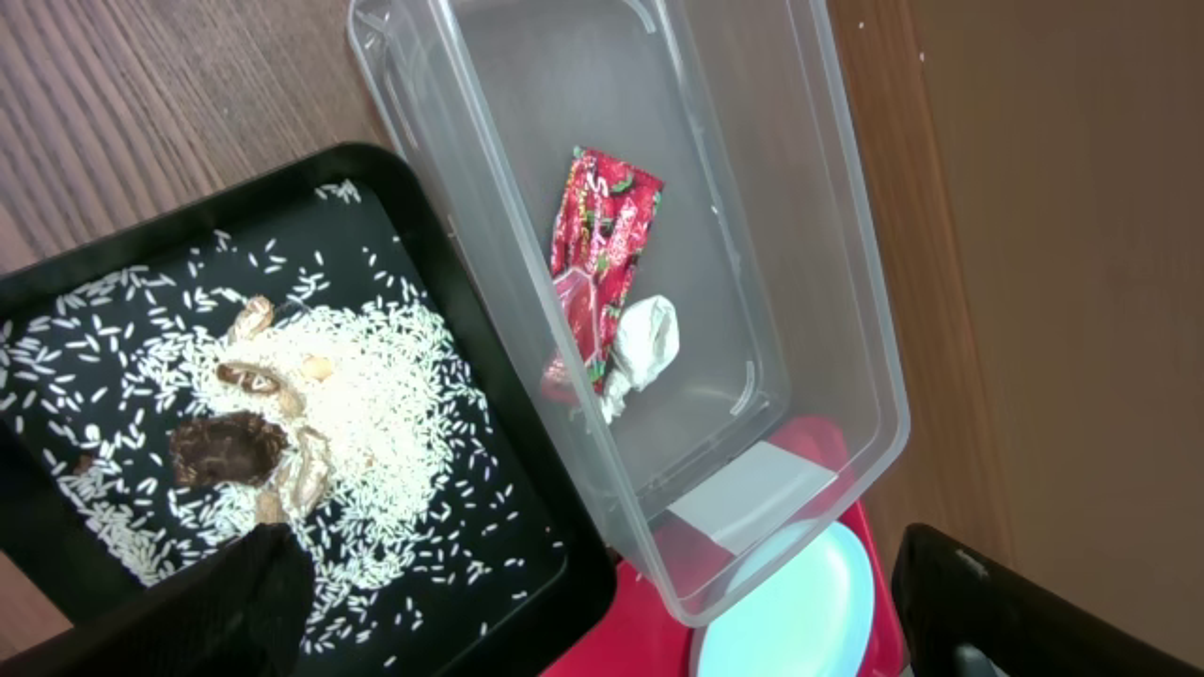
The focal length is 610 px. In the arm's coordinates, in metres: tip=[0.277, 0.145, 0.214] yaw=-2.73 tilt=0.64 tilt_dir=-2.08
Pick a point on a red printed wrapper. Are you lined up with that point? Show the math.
Red printed wrapper: pixel (612, 190)
Where the gripper would land if lowered vertically: (359, 373)
Offset right in the image ~ 0.129 m
Offset up in the image ~ 0.094 m
Image right, in the arm's axes = (cos(yaw), sin(yaw)) = (cos(-2.73), sin(-2.73)) = (-0.916, -0.400)
Image up, in the arm's axes = (-sin(yaw), cos(yaw)) = (0.400, -0.916)
Move = offset right * image right + offset up * image up = 0.129 * (-0.916, -0.400) + 0.094 * (0.400, -0.916) = (-0.081, -0.138) m
Goal = tip + move = (0.277, 0.145) + (-0.081, -0.138) = (0.196, 0.007) m
Distance to move = sqrt((-0.081)**2 + (-0.138)**2) = 0.160 m
Lined up (within 0.02 m)? 0.160 >= 0.02, so no
